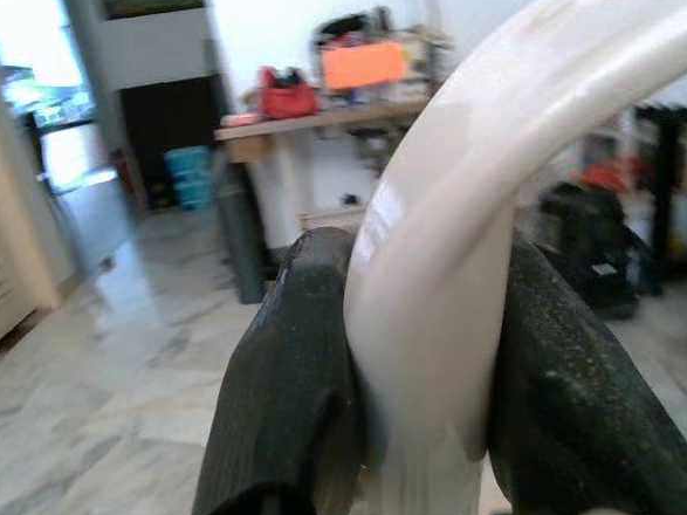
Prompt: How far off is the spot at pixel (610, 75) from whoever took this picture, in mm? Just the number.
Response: 78

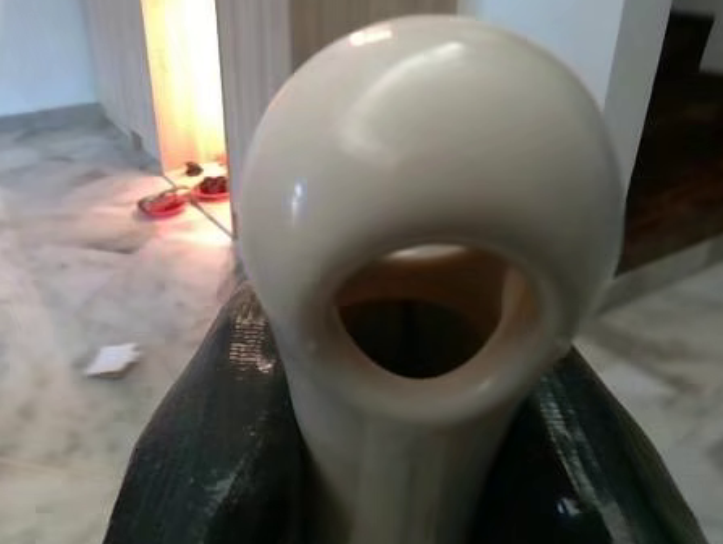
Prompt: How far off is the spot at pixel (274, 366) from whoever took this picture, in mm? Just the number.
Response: 67

